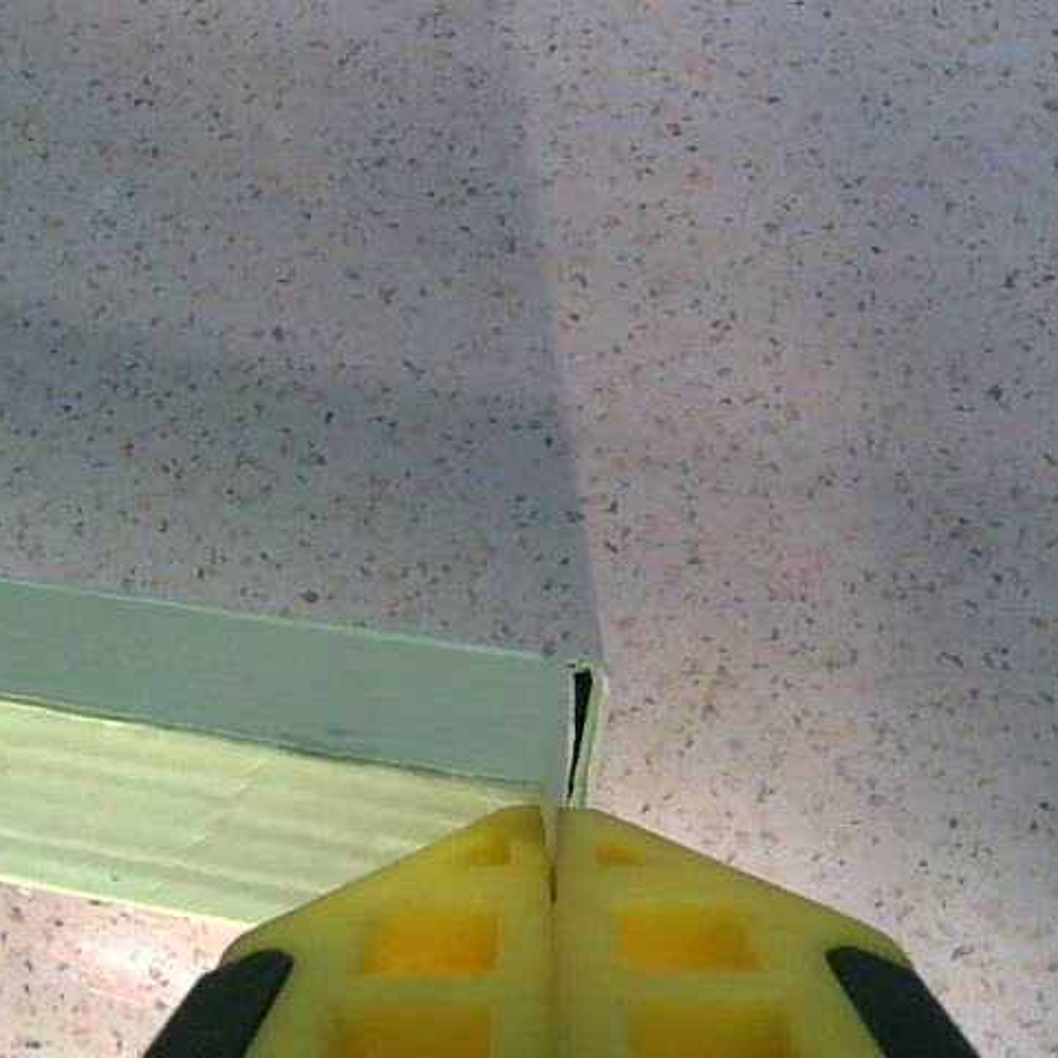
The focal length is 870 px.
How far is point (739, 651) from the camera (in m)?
0.210
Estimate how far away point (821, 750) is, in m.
0.204
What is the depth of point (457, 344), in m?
0.233
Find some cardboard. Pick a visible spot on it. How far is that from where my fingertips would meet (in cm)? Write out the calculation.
Where the fingertips would meet: pixel (556, 858), depth: about 9.3 cm
Cardboard: pixel (210, 761), depth: about 11.2 cm
Ahead = object depth - fingertip depth = 11.2 - 9.3 = 1.9 cm
Right of the fingertips: about -4.5 cm
Down from the fingertips: about -0.5 cm
Straight-line distance = sqrt(ahead^2 + right^2 + down^2) = sqrt(1.9^2 + (-4.5)^2 + (-0.5)^2) = 4.9 cm
